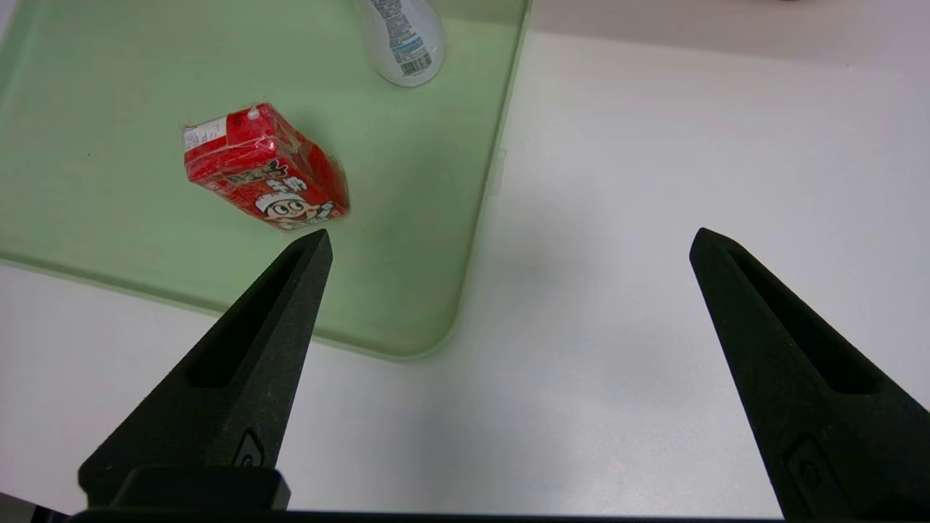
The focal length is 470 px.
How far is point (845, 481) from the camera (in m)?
0.07
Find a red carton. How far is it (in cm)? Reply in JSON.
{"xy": [253, 160], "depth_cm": 22.1}
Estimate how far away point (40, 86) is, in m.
0.35
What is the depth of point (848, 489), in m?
0.07
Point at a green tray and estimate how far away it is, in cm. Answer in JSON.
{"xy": [124, 70], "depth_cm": 34.4}
